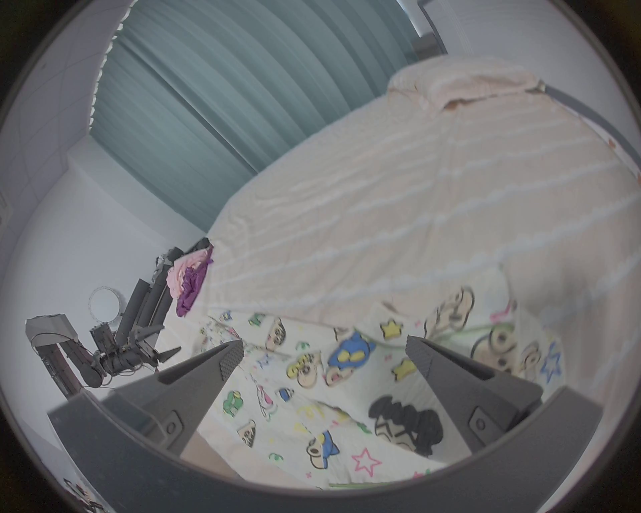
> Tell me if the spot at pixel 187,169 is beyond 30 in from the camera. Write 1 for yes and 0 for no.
1
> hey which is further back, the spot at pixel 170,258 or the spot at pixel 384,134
Comparing how far the spot at pixel 170,258 and the spot at pixel 384,134 are from the camera, the farther is the spot at pixel 170,258.
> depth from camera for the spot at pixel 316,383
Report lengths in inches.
The spot at pixel 316,383 has a depth from the camera of 5.9 in.
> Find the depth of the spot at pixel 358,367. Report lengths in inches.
In this image, the depth of the spot at pixel 358,367 is roughly 5.5 in.
